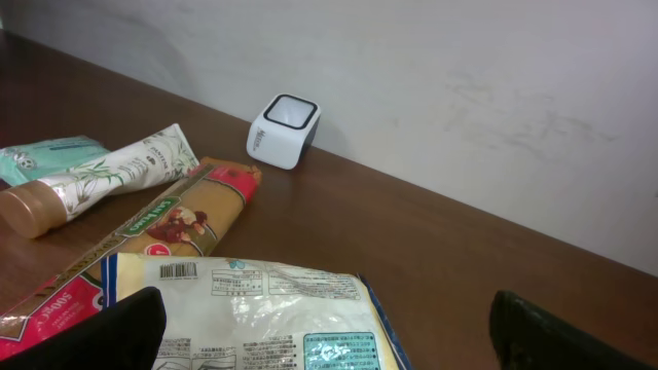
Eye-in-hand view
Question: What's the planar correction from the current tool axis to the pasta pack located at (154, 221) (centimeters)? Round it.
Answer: Left by 16 cm; down by 9 cm

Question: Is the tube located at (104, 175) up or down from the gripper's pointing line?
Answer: Down

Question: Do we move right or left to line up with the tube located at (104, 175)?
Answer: Left

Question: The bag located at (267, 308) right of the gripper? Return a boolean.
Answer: False

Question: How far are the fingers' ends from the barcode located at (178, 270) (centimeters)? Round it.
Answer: Around 19 cm

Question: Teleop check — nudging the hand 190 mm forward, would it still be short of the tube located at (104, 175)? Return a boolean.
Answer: True

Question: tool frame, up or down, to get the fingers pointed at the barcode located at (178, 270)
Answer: Down

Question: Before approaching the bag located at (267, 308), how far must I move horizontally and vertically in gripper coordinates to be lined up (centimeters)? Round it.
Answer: Left by 5 cm; down by 13 cm

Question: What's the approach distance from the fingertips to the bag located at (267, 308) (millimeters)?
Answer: Around 123 mm

